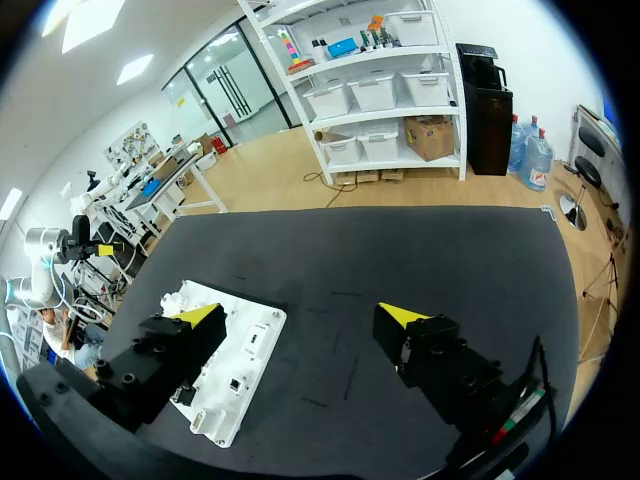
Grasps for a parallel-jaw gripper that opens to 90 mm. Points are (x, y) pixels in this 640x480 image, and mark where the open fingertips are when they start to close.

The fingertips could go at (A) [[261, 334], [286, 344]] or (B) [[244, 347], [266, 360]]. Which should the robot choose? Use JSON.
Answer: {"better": "B", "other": "finger_hits_object"}

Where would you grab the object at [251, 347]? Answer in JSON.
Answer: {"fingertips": [[240, 335], [284, 348]]}

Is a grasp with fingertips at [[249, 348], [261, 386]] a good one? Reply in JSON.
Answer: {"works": false, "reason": "misses"}

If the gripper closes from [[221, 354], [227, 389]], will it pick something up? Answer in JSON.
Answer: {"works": false, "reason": "misses"}

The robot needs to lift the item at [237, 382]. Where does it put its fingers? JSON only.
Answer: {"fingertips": [[234, 368], [249, 405]]}

